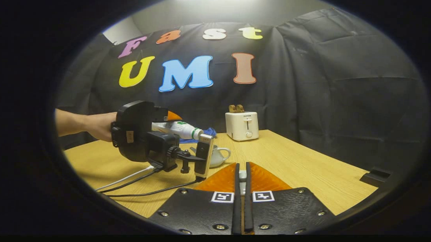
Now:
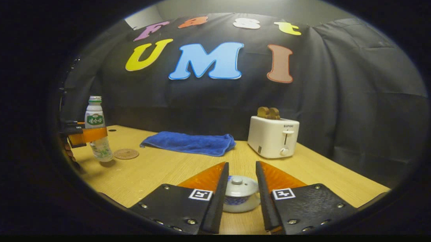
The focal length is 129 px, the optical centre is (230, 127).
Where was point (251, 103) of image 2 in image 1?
[224, 103]
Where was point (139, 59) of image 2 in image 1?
[130, 76]
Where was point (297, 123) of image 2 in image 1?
[255, 113]
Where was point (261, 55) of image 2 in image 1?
[227, 63]
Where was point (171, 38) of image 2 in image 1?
[153, 55]
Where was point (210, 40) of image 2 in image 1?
[185, 54]
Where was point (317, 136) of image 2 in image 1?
[282, 123]
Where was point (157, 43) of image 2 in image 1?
[141, 60]
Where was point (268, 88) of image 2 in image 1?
[236, 90]
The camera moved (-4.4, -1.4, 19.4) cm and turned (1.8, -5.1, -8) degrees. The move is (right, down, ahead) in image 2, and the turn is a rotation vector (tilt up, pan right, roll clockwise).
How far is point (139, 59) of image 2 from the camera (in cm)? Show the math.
Same point in image 1: (130, 76)
Lens distortion: too large to triangulate
Depth by eye ≈ 57.0 cm
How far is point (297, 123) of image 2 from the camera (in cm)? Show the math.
Same point in image 1: (255, 113)
Lens distortion: too large to triangulate
Depth by eye ≈ 38.5 cm
